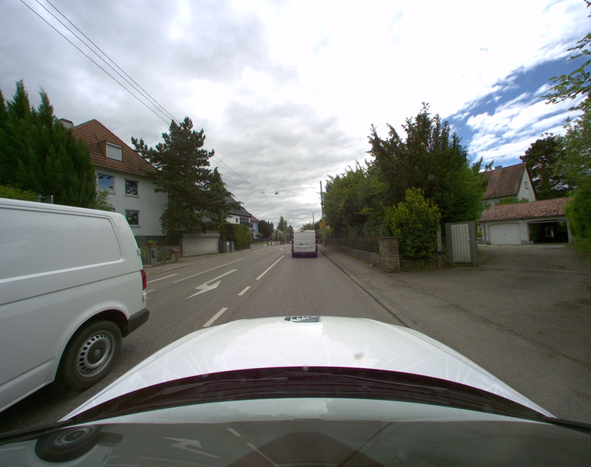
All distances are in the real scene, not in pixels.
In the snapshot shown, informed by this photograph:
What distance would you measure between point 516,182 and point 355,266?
40.1 m

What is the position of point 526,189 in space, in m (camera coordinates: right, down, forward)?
(36.00, -6.74, 35.05)

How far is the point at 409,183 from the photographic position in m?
11.2

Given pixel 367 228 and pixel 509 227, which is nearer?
pixel 367 228

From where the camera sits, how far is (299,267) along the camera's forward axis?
10.8 metres

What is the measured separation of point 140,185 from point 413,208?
2291 centimetres

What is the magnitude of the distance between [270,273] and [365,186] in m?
8.53

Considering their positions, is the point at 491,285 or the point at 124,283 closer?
the point at 124,283

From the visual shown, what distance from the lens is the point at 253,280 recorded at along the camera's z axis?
25.0ft

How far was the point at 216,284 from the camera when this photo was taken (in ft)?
23.6

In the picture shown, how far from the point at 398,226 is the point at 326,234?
19.3 meters

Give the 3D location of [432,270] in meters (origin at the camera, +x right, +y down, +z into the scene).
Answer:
(4.77, 1.37, 7.94)

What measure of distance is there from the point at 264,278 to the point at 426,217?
6.32m

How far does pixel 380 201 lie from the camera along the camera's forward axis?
11054 millimetres

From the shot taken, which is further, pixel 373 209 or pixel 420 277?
pixel 373 209

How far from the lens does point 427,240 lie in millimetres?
8111

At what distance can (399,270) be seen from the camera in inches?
316

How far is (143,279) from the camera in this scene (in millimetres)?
3168

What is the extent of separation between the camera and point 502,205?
25763 millimetres

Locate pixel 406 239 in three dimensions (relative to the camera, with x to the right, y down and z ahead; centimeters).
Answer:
(403, 27, 834)

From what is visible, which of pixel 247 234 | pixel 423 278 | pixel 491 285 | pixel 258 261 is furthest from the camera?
pixel 247 234

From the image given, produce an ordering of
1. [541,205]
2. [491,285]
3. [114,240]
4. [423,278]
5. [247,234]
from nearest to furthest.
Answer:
[114,240]
[491,285]
[423,278]
[541,205]
[247,234]

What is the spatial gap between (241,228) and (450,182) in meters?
26.8
